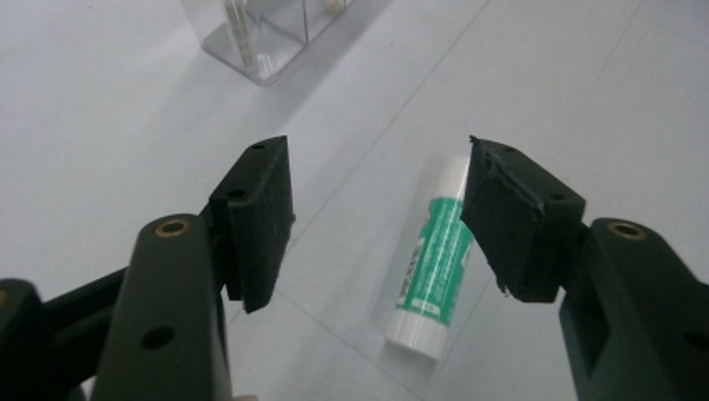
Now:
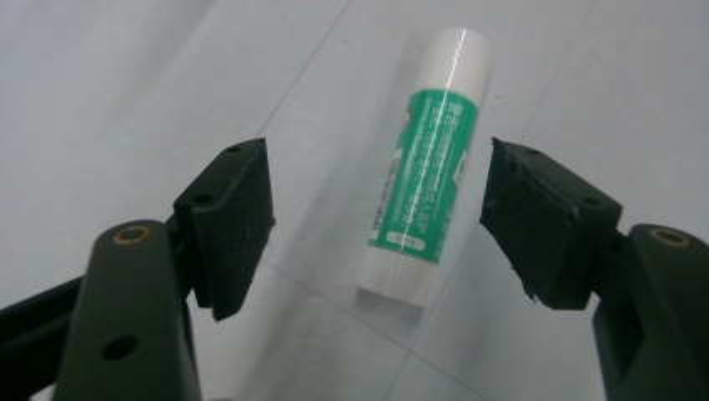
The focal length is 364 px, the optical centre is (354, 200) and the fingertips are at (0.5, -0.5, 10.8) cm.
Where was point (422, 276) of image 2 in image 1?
[437, 335]
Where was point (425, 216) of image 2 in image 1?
[440, 289]
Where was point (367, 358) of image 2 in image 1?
out of view
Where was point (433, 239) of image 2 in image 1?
[446, 307]
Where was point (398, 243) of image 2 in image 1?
[420, 307]
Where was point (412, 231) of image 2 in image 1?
[430, 299]
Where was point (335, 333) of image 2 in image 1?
[363, 380]
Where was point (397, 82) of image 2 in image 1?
[420, 188]
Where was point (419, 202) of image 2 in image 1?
[436, 278]
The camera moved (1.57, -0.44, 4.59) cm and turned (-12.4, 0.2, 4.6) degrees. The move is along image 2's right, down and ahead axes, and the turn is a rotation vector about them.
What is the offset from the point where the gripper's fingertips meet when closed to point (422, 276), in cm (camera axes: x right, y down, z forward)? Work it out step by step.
In image 1: (437, 335)
Lens distortion: small
Without the rotation = (437, 335) rotated by (12.4, -0.2, -4.6) degrees = (438, 244)
Disparity in y = 244 − 276 = -32 px
Pixels from centre = 244 − 200 = 44 px
Depth = (focal length × move down − pixels from centre × move ahead) / disparity = (364 × (-0.44) − 44 × 4.59) / (-32) = (-160.16 − 201.96) / (-32) = -362.12 / (-32) = 11.3 cm
Right of the camera = (x − centre x) × depth / focal length = (422 − 354) × 11.3 / 364 = 2.1 cm
Down from the camera = (y − centre y) × depth / focal length = (276 − 200) × 11.3 / 364 = 2.4 cm
From the fingertips = (right, down, depth) − fingertips = (2.1, 2.4, 11.3) − (0.5, -0.5, 10.8) = (1.6, 2.9, 0.5) cm
Between the fingers? no
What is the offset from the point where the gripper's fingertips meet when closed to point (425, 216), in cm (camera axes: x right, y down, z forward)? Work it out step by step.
In image 1: (440, 289)
Lens distortion: small
Without the rotation = (440, 289) rotated by (12.4, -0.2, -4.6) degrees = (440, 202)
Disparity in x = 440 − 425 = 15 px
Pixels from centre = 440 − 354 = 86 px
Depth = (focal length × move right − pixels from centre × move ahead) / disparity = (364 × 1.57 − 86 × 4.59) / 15 = (571.48 − 394.74) / 15 = 176.74 / 15 = 11.8 cm
Right of the camera = (x − centre x) × depth / focal length = (425 − 354) × 11.8 / 364 = 2.3 cm
Down from the camera = (y − centre y) × depth / focal length = (216 − 200) × 11.8 / 364 = 0.5 cm
From the fingertips = (right, down, depth) − fingertips = (2.3, 0.5, 11.8) − (0.5, -0.5, 10.8) = (1.8, 1.0, 1.0) cm
Between the fingers? maybe
